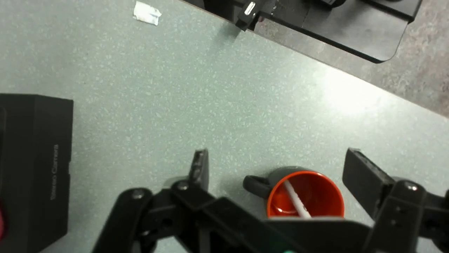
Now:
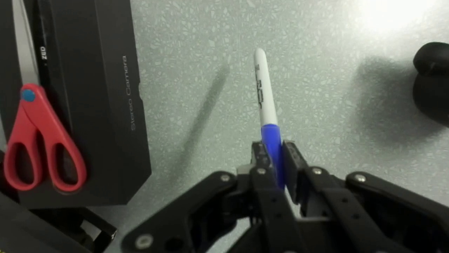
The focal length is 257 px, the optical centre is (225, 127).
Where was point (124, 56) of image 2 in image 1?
[56, 145]
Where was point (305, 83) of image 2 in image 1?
hidden
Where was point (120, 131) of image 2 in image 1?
[38, 201]
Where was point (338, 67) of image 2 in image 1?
[218, 166]
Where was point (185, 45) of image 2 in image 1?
[108, 138]
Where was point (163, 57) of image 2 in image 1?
[91, 144]
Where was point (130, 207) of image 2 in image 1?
out of view
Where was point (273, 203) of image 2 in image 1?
on the gripper
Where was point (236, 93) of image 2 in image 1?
[142, 176]
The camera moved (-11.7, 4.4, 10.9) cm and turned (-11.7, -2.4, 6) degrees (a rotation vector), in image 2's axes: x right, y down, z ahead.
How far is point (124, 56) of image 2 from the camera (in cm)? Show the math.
Match in image 1: (56, 145)
Lens distortion: small
Without the rotation = (56, 145) rotated by (11.7, 2.4, -6) degrees = (71, 109)
Disparity in x = 71 - 124 = -53 px
Pixels from centre = 71 - 225 = -154 px
Depth = (focal length × move right - pixels from centre × move ahead) / disparity = (257 × (-11.7) - (-154) × 10.9) / (-53) = (-3006.9 - (-1678.6)) / (-53) = -1328.3 / (-53) = 25.1 cm
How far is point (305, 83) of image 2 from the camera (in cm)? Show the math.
Match in image 1: hidden, so can't triangulate
Depth ≈ 28.9 cm
